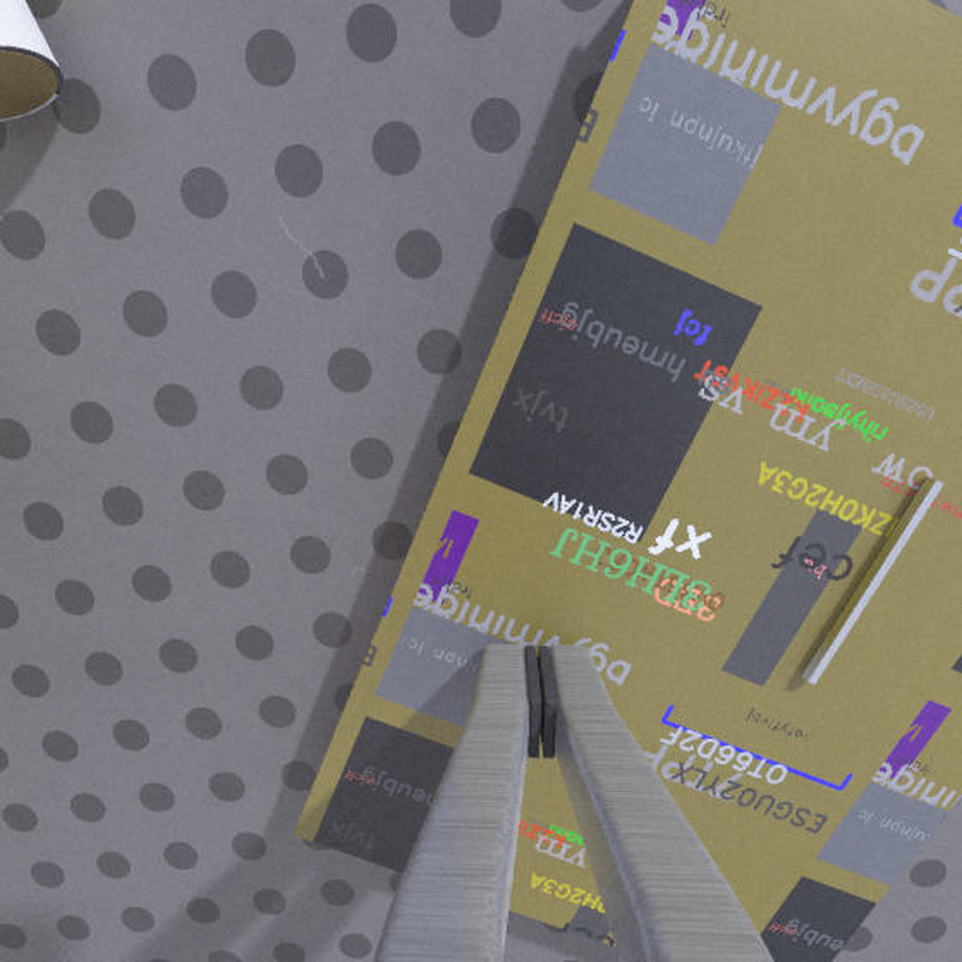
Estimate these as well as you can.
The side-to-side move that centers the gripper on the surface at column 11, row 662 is 142mm to the left.
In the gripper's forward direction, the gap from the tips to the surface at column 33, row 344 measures 17mm.
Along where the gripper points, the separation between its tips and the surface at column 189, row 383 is 18mm.
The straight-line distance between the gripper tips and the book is 60mm.
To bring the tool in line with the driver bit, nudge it right.
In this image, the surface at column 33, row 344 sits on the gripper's left.
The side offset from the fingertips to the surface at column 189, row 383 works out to 83mm to the left.
